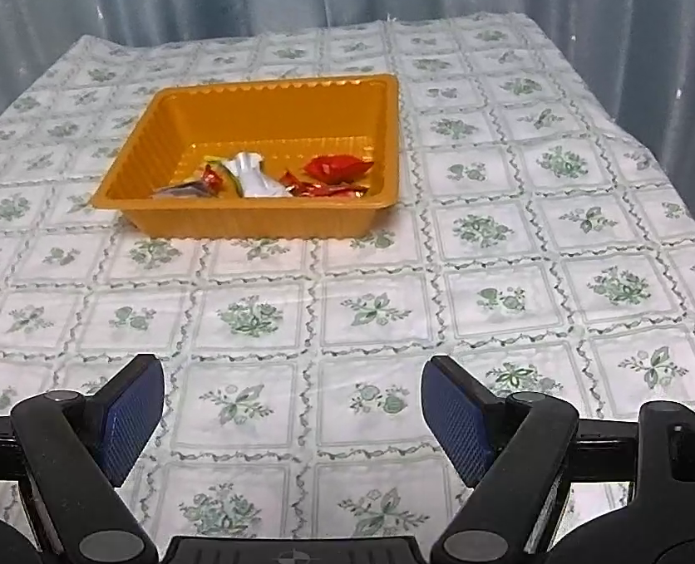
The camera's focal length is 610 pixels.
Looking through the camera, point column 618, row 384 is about 409 mm away.
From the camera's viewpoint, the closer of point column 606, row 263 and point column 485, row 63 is point column 606, row 263.
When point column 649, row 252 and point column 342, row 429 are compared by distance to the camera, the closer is point column 342, row 429.
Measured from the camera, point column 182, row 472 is 391 mm away.
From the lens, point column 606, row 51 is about 1052 mm away.
